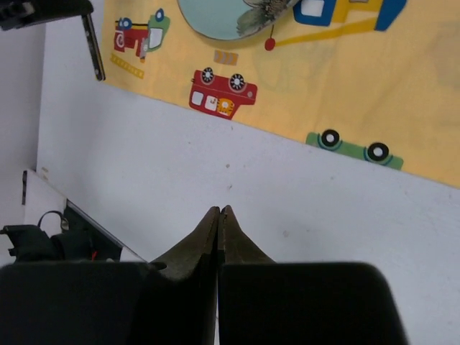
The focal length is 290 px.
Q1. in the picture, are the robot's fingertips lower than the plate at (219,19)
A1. Yes

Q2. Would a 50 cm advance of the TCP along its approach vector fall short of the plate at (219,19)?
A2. No

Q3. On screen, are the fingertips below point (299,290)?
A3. No

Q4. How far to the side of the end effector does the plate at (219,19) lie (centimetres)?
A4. Left by 0.7 cm

